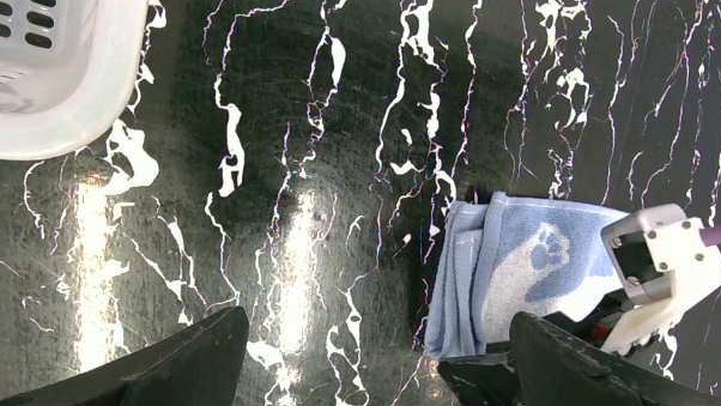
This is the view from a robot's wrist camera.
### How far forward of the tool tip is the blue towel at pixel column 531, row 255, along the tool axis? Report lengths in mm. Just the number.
145

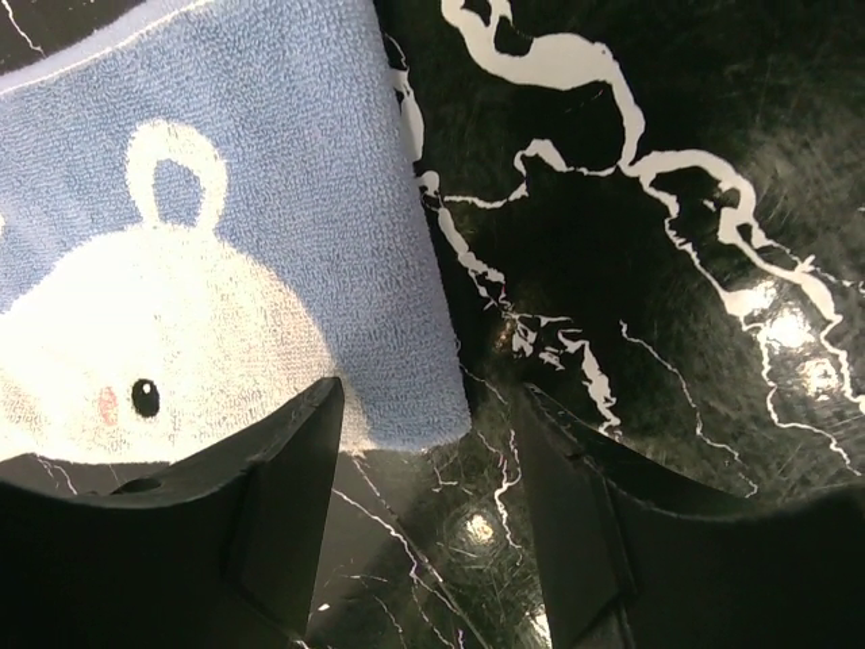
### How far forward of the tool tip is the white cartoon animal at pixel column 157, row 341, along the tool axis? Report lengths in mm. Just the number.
23

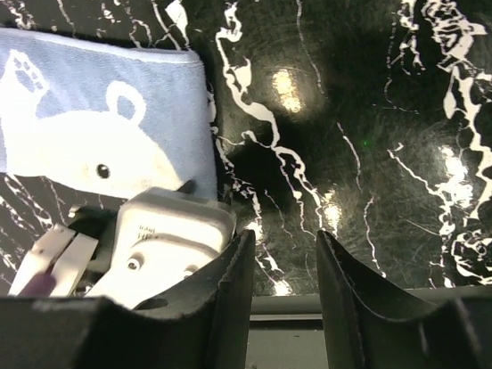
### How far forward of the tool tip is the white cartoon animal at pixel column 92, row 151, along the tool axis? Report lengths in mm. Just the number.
144

